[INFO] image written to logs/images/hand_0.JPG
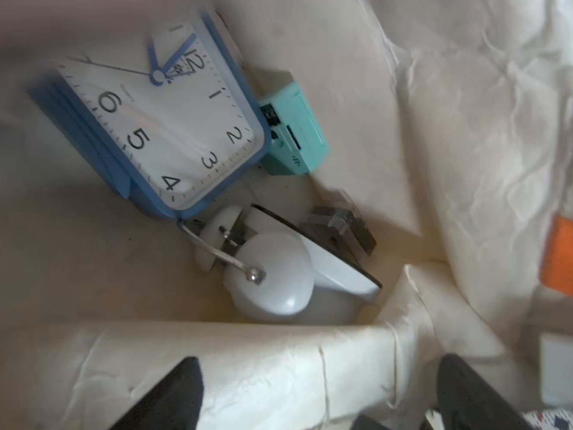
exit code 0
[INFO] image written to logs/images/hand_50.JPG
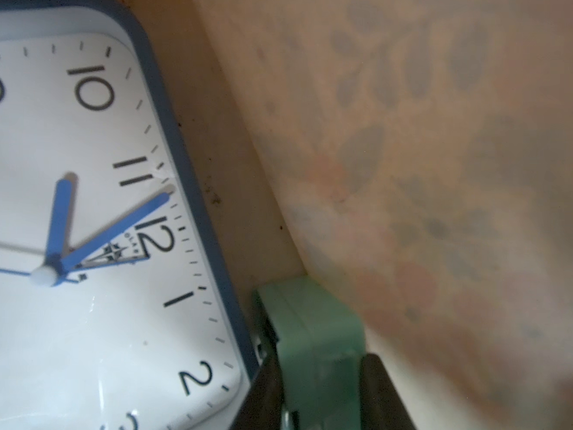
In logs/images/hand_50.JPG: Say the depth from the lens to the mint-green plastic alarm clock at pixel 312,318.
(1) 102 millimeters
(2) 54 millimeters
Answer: (1) 102 millimeters
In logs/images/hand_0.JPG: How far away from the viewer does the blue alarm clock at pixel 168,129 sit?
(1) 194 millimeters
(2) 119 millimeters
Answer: (1) 194 millimeters
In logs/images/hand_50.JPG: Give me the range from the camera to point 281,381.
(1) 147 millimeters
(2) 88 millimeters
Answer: (2) 88 millimeters
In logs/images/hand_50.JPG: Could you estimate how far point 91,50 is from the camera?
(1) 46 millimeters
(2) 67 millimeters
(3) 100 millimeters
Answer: (3) 100 millimeters
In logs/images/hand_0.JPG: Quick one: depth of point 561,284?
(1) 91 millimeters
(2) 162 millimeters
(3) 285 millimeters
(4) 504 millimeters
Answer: (2) 162 millimeters
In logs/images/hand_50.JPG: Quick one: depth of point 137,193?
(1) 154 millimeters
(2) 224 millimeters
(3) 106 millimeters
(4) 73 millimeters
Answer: (3) 106 millimeters
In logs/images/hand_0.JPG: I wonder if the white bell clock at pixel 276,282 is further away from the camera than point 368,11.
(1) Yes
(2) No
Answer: (2) No
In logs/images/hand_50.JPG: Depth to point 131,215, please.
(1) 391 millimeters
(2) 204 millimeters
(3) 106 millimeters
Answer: (3) 106 millimeters
